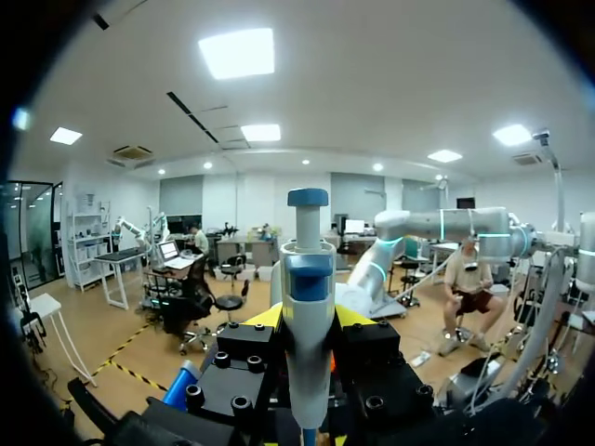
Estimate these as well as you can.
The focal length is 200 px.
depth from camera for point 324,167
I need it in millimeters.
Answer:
approximately 4990 mm
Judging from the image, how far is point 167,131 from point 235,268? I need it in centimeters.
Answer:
approximately 239.6 cm
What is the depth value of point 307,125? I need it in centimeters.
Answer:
approximately 272.9 cm
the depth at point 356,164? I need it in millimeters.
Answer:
approximately 4609 mm
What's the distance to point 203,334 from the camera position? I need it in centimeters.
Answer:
approximately 169.1 cm
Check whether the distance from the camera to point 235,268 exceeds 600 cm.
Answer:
no
